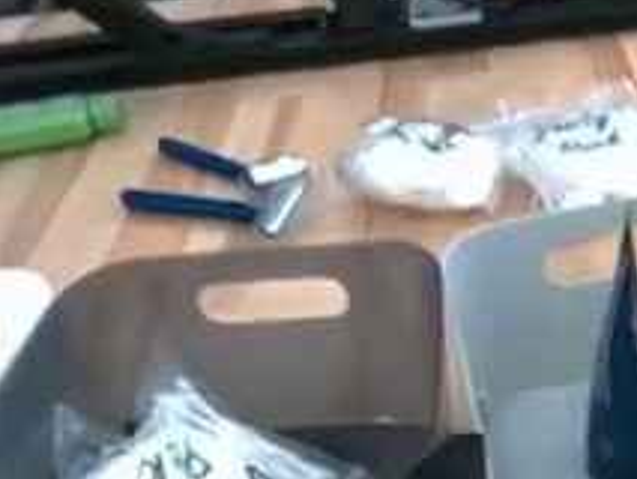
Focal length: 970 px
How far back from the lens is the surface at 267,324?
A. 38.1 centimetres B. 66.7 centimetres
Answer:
A
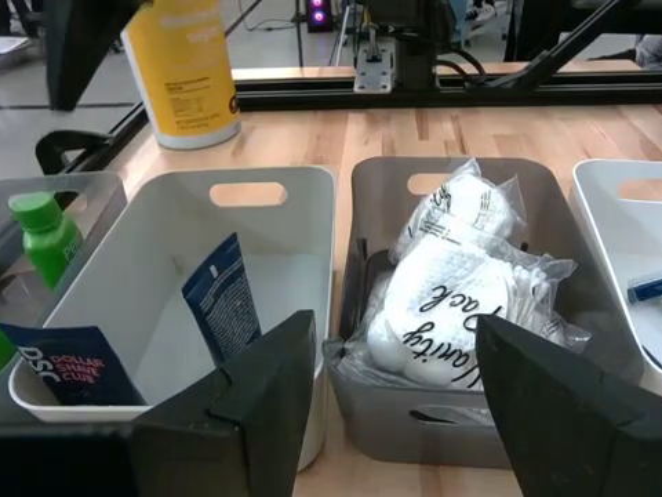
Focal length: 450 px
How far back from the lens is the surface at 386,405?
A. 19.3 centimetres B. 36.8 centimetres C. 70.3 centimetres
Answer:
A
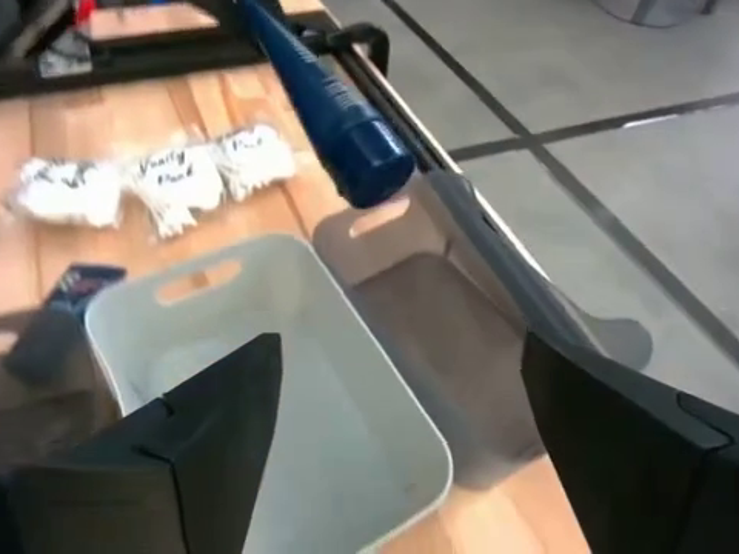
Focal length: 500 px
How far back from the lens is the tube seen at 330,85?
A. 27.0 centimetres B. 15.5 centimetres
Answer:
B
